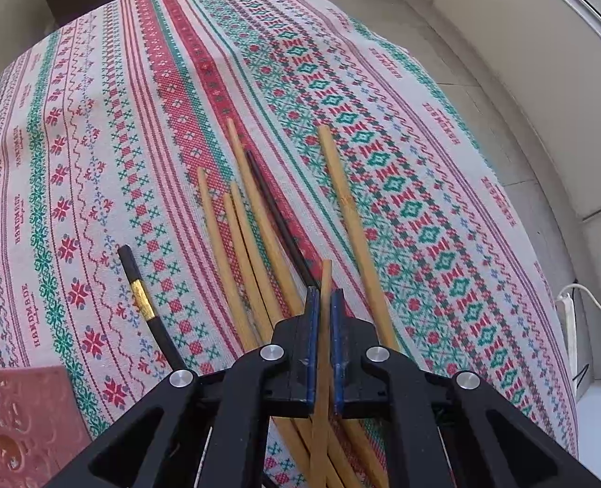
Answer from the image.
Which of point (446, 80) and point (445, 427) is at the greater distance from the camera? Tell me briefly.
Point (446, 80) is farther.
What is the distance between the camera and point (251, 288)? Round it. Tell me briefly.
0.13 meters from the camera.
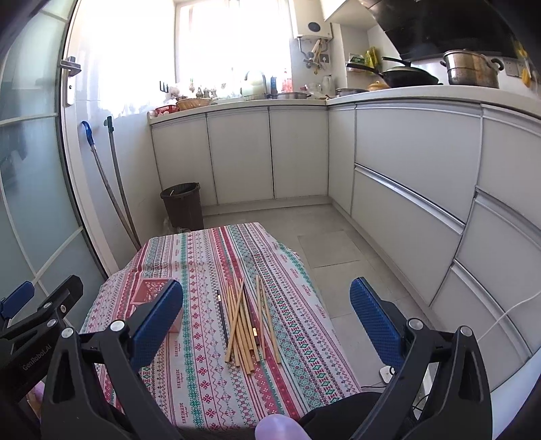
Which of point (288, 215) and point (351, 226) is at the greater distance from the camera? Tell me briefly.
Point (288, 215) is farther.
What is the distance between the camera and point (156, 252)? Round it. Tell me briefly.
0.64 meters from the camera.
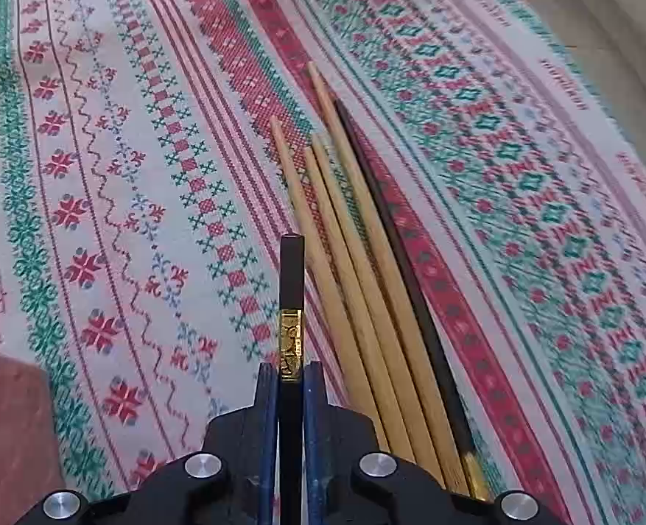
Which of point (445, 233) and point (449, 86) is at the greater distance from the camera? Tell me briefly.
Point (449, 86) is farther.
What is the distance between the camera and point (40, 302)? Round it. Tell me briefly.
0.15 meters from the camera.
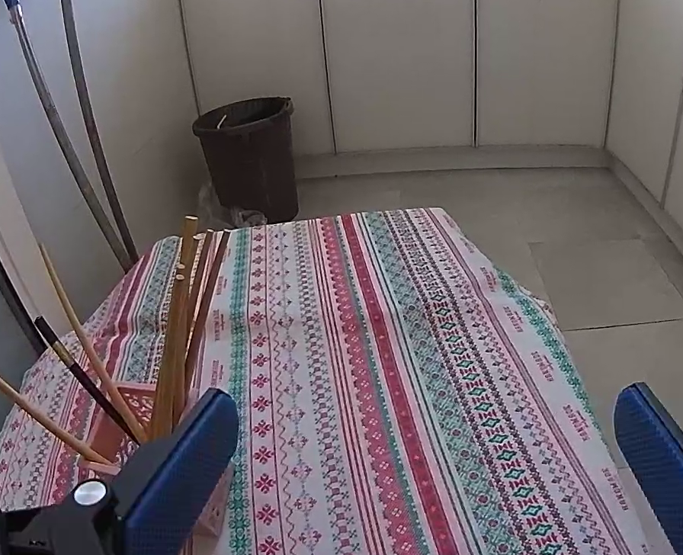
Which of point (327, 10) and point (527, 495) is at the greater distance from the camera? Tell me briefly.
Point (327, 10) is farther.
What is the distance between the camera and point (435, 450)? Round it. Tell me briefly.
0.35 meters from the camera.
